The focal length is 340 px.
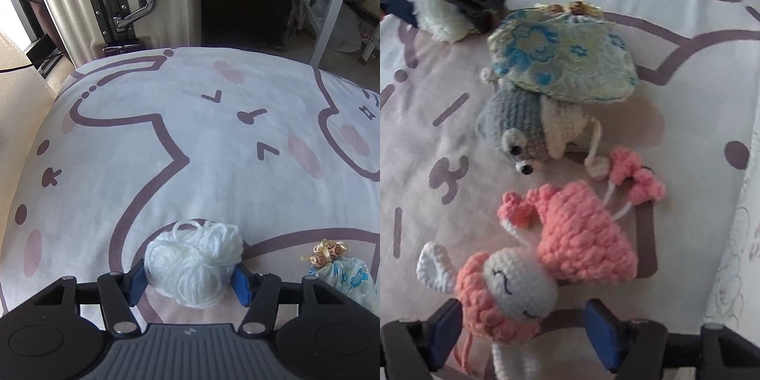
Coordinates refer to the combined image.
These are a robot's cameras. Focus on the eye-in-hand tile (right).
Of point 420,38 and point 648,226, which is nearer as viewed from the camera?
point 648,226

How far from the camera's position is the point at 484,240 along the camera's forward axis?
209mm

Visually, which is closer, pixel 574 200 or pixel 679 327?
pixel 574 200

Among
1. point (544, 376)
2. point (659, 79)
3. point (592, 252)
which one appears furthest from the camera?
point (659, 79)

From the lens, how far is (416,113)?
23.9 cm

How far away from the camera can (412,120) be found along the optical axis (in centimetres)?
23.8

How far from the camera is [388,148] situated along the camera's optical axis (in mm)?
233

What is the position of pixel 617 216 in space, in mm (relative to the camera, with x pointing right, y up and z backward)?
(28, -16, -204)

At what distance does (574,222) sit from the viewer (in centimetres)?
14.6

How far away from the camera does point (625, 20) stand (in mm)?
244

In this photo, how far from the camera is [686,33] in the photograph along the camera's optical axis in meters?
0.238

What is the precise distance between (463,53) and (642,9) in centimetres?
14.8

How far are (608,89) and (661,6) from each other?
127mm

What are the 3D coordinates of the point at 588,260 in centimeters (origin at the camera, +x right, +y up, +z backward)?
(0.8, -3.0, -14.2)

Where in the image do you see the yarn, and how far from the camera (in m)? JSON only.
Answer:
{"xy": [440, 25], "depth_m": 0.227}

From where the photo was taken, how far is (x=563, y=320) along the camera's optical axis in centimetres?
19.4

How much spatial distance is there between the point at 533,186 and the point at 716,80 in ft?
0.507

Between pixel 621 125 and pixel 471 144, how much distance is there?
0.101m

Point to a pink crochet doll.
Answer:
(519, 294)

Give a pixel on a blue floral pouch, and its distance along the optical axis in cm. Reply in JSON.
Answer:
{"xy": [560, 55], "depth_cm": 17.5}

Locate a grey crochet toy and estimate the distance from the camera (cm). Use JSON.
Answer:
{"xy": [519, 123], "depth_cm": 17.9}
